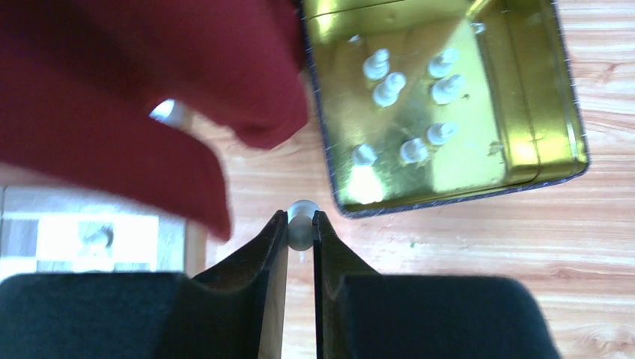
<question>Please tell me the depth of point (565, 271) as seen from the camera. (Unit: inches)</question>
<answer>10.1 inches</answer>
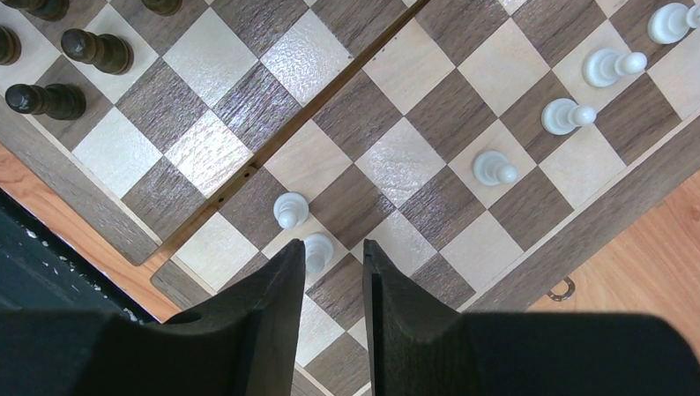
<question>Please tell me the depth of point (139, 283) as seen from the camera. (Unit: inches)</question>
<answer>8.3 inches</answer>
